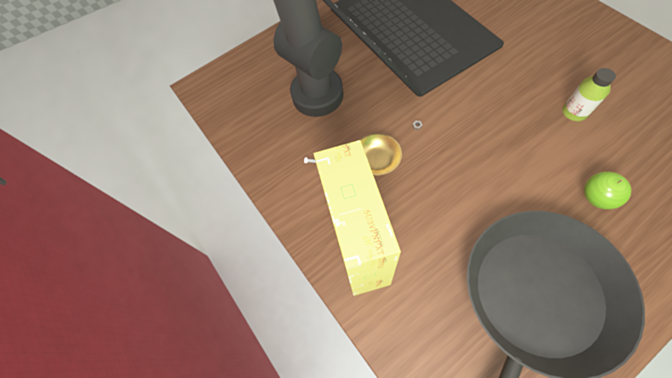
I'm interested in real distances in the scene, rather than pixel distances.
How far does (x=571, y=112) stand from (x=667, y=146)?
0.171m

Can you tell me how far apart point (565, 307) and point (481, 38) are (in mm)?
558

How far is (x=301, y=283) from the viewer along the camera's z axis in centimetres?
143.9

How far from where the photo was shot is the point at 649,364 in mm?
1221

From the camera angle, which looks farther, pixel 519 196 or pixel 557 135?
pixel 557 135

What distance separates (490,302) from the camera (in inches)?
21.77

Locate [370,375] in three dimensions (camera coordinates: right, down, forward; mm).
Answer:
(125, 670, 1279)

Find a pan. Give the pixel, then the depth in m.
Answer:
(555, 296), 0.549 m

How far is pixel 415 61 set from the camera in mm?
759

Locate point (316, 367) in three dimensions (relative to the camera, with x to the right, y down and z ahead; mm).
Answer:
(-70, 656, 1304)

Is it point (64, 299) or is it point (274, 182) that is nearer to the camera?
point (64, 299)

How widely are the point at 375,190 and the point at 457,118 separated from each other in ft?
1.205

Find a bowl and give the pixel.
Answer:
[382,153]

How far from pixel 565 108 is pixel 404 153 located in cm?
32.0

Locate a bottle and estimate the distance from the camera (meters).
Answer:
[589, 94], 0.621 meters

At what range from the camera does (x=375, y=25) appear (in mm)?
815

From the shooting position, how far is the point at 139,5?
2267mm

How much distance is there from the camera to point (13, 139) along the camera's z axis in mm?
684

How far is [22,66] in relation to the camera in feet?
6.958

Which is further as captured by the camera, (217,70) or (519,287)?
(217,70)

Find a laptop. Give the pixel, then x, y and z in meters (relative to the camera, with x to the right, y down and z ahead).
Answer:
(418,37), at (0.183, -0.334, 0.787)
